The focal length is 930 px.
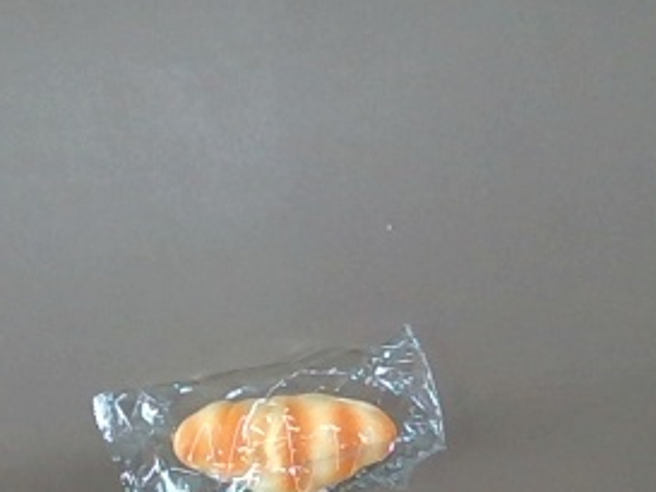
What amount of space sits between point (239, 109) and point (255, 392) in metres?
0.17

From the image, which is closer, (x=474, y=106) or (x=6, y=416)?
(x=6, y=416)

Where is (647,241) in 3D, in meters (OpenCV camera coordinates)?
(0.194, -0.001, 0.610)

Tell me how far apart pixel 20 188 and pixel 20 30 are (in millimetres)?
94

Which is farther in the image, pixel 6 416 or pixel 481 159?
pixel 481 159

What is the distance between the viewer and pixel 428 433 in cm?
58.9

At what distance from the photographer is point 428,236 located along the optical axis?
0.59 metres

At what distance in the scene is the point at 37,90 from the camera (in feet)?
1.82

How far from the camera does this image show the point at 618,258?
0.61 m

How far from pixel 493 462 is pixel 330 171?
0.21 m

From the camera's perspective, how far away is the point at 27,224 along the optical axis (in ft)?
1.82

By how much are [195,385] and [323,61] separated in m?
0.21

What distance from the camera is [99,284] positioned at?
1.845ft

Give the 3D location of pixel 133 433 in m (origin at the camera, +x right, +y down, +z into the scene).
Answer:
(-0.121, 0.117, 0.563)

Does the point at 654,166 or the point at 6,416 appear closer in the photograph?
the point at 6,416

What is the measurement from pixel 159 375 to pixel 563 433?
0.844 ft

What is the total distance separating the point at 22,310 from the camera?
1.823 feet

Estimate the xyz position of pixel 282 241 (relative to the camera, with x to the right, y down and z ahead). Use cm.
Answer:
(-2.9, -0.2, 57.8)

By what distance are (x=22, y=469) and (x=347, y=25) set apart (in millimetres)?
338

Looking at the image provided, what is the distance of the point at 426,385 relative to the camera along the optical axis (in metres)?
0.59

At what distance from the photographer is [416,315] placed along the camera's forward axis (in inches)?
23.24
